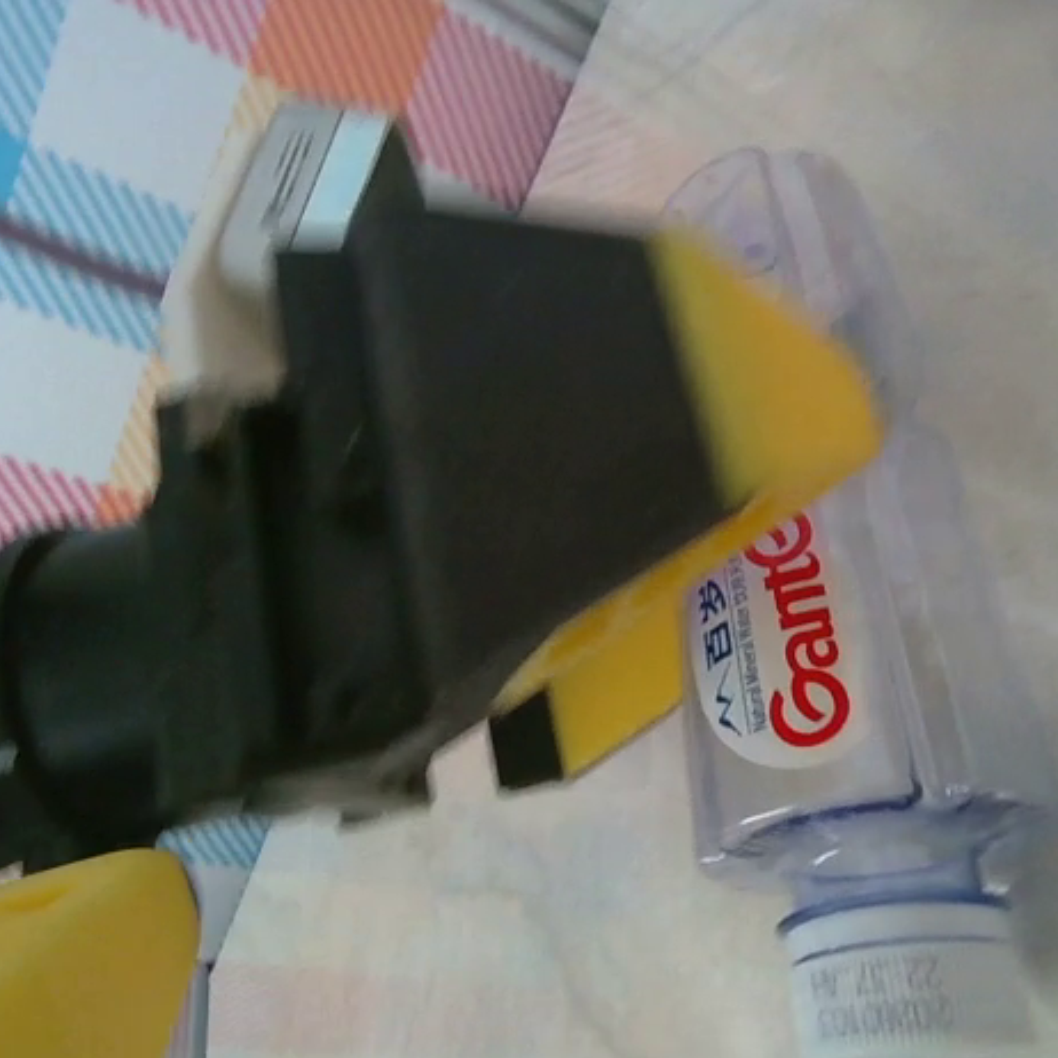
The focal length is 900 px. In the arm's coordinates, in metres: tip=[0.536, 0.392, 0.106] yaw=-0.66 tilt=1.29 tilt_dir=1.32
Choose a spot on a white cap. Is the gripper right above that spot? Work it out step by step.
White cap: pixel (898, 985)
Spot straight below the gripper: (911, 944)
Error right in the image ≈ -0.003 m
Error up in the image ≈ -0.005 m
Image right, in the arm's axes = (cos(yaw), sin(yaw)) = (cos(-0.66), sin(-0.66)) = (0.790, -0.613)
Image up, in the arm's axes = (-sin(yaw), cos(yaw)) = (0.613, 0.790)
Move = error right * image right + error up * image up = -0.003 * (0.790, -0.613) + (-0.005) * (0.613, 0.790) = (-0.005, -0.002) m
Target = tip + move = (0.536, 0.392) + (-0.005, -0.002) = (0.531, 0.390) m
Distance to move = sqrt((-0.005)^2 + (-0.002)^2) = 0.005 m
Lined up (within 0.02 m)? 0.005 < 0.02, so yes
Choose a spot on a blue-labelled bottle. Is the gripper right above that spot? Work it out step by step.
Blue-labelled bottle: pixel (869, 766)
Spot straight below the gripper: (911, 944)
Error right in the image ≈ 0.003 m
Error up in the image ≈ 0.021 m
Image right, in the arm's axes = (cos(yaw), sin(yaw)) = (cos(-0.66), sin(-0.66)) = (0.790, -0.613)
Image up, in the arm's axes = (-sin(yaw), cos(yaw)) = (0.613, 0.790)
Move = error right * image right + error up * image up = 0.003 * (0.790, -0.613) + 0.021 * (0.613, 0.790) = (0.015, 0.015) m
Target = tip + move = (0.536, 0.392) + (0.015, 0.015) = (0.551, 0.407) m
Distance to move = sqrt(0.015^2 + 0.015^2) = 0.021 m
Lined up (within 0.02 m)? 0.021 >= 0.02, so no
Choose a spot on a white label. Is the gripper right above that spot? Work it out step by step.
White label: pixel (777, 628)
Spot straight below the gripper: (911, 944)
Error right in the image ≈ -0.002 m
Error up in the image ≈ 0.042 m
Image right, in the arm's axes = (cos(yaw), sin(yaw)) = (cos(-0.66), sin(-0.66)) = (0.790, -0.613)
Image up, in the arm's axes = (-sin(yaw), cos(yaw)) = (0.613, 0.790)
Move = error right * image right + error up * image up = -0.002 * (0.790, -0.613) + 0.042 * (0.613, 0.790) = (0.024, 0.034) m
Target = tip + move = (0.536, 0.392) + (0.024, 0.034) = (0.560, 0.426) m
Distance to move = sqrt(0.024^2 + 0.034^2) = 0.042 m
Lined up (within 0.02 m)? 0.042 >= 0.02, so no
